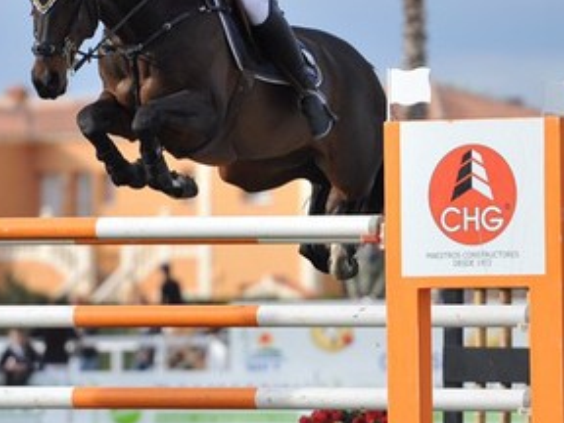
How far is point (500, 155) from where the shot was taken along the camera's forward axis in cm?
1342

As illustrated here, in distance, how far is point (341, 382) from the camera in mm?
38555

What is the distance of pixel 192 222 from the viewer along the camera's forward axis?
13.9 metres

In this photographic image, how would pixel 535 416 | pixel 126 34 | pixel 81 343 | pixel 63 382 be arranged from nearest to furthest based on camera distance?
1. pixel 535 416
2. pixel 126 34
3. pixel 63 382
4. pixel 81 343

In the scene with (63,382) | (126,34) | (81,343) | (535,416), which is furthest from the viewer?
(81,343)

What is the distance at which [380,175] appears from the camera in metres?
18.3

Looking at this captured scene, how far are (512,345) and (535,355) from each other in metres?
6.77

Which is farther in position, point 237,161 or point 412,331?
point 237,161

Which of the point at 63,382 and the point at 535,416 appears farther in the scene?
the point at 63,382

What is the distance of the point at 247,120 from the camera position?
16.8 m

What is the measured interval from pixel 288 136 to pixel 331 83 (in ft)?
2.21

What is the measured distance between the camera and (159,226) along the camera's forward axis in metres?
13.6

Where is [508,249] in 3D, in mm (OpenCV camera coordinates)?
(698, 118, 13386)

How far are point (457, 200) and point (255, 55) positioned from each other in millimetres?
3342

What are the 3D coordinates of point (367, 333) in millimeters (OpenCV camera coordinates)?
(784, 1127, 39926)

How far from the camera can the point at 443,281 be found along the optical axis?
13549 mm

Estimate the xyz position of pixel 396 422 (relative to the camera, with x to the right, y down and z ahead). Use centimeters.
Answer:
(36, 66, 1369)

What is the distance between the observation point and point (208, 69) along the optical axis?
16.2 meters

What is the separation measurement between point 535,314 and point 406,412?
1.84 ft

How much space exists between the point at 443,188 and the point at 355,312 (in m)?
1.45

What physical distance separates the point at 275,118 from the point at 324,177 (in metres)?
1.10

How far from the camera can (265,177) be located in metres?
17.8

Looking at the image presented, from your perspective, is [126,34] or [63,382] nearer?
[126,34]
